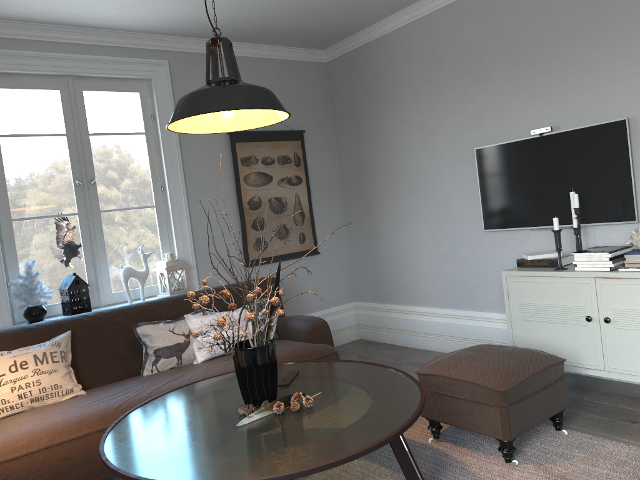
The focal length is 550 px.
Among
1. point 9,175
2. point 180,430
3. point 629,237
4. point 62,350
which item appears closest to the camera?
point 180,430

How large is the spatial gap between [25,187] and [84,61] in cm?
98

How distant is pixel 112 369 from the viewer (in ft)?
10.9

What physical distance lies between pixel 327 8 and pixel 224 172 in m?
1.50

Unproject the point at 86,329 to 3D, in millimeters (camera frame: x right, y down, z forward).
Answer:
(-1385, 550, 3287)

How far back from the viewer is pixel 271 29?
4.40 m

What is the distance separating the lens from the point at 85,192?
393 cm

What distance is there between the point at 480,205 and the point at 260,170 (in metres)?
1.84

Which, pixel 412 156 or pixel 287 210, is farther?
pixel 287 210

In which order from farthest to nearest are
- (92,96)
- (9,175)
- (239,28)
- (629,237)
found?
(239,28), (92,96), (9,175), (629,237)

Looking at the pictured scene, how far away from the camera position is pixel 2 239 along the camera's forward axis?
3.63 m

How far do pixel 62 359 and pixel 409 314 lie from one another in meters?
2.79

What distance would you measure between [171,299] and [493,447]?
215 centimetres

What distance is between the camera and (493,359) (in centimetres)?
268

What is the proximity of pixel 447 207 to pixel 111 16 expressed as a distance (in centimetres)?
277

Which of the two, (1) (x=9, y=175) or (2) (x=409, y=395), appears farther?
(1) (x=9, y=175)

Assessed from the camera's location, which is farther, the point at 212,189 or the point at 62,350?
the point at 212,189

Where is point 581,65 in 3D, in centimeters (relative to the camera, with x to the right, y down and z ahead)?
(159, -104, 337)

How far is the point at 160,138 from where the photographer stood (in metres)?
4.24

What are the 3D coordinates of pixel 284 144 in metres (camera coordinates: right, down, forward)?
(-0.31, -0.81, 4.88)

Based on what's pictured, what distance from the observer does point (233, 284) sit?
3953 millimetres

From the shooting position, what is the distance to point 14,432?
254cm

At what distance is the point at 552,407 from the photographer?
2.64 metres
